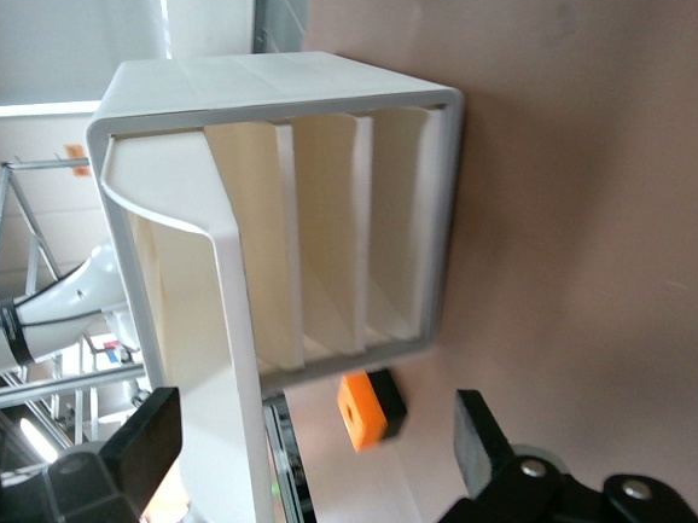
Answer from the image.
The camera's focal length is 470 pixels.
[request] Please find the distance between the open drawer at (x=228, y=304) and the gripper's fingertips.
[reply] roughly 3.3 in
